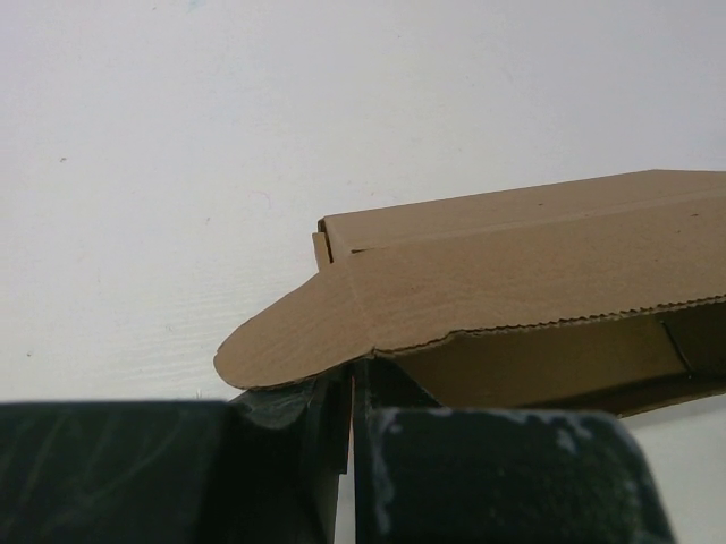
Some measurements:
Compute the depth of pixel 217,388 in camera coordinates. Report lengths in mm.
Around 211 mm.
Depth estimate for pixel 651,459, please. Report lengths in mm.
It's 200 mm away.
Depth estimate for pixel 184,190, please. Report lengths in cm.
It's 26.5 cm away.
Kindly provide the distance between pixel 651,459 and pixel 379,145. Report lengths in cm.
Just about 22.5 cm.
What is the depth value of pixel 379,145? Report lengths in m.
Estimated at 0.286 m.
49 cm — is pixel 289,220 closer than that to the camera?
Yes.
